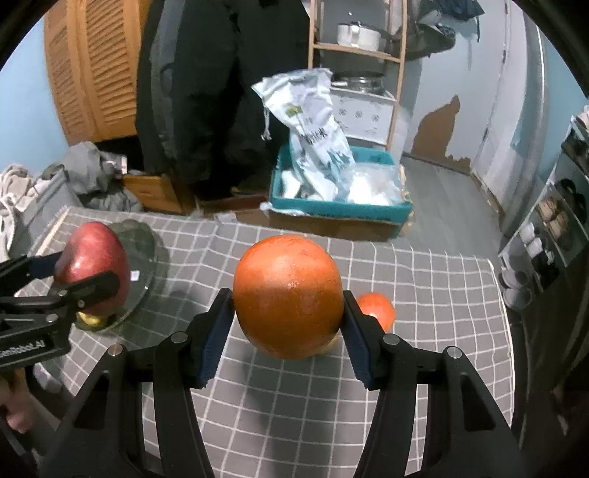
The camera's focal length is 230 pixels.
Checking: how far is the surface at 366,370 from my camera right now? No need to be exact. 0.06 meters
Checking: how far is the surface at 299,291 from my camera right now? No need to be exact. 0.09 meters
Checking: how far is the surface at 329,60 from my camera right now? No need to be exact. 0.72 meters
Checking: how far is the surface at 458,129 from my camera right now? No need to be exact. 1.13 meters
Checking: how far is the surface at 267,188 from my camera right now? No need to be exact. 0.91 meters
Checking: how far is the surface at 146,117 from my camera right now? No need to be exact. 0.53 meters
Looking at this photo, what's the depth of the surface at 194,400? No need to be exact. 0.22 meters
